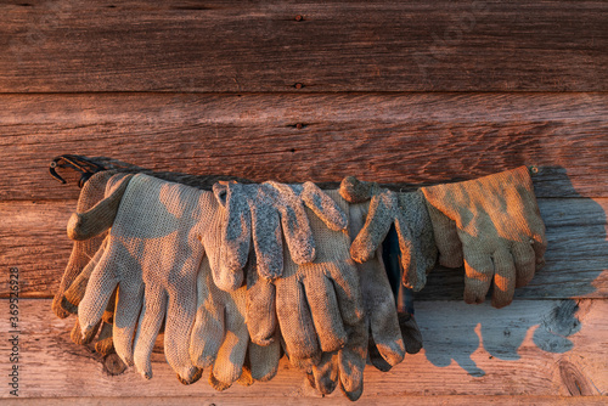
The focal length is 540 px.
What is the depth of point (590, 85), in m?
0.61
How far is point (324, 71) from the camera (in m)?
0.60
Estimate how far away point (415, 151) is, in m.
0.61
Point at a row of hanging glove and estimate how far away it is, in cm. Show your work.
Location: (282, 268)
Edges: (60, 286), (545, 246)
Span in the image = √((545 - 60)² + (286 - 246)²) = 487 px
Actual span ≈ 50.0 cm
Distance from the camera = focal length · actual span / span in the image = 540 · 50.0 / 487 = 55.4 cm
